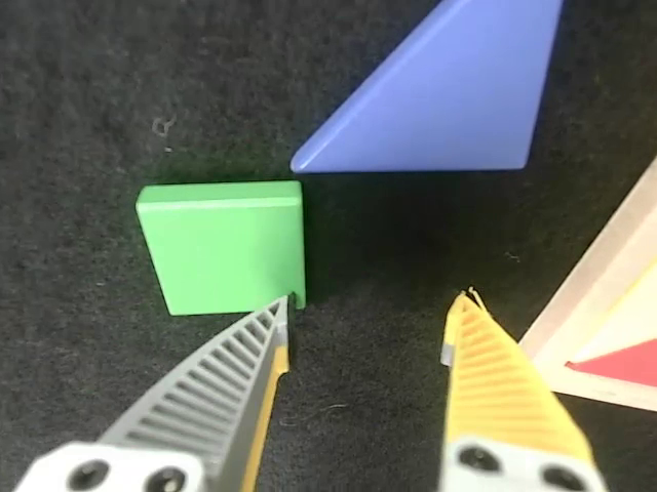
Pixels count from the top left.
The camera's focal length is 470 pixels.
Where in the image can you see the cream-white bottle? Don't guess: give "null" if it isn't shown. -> null
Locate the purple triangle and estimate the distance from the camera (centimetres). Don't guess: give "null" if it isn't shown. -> 453,91, 8.7 centimeters
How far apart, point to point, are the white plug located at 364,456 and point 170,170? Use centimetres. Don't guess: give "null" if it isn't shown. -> null
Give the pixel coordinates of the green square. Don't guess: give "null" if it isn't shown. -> 221,247
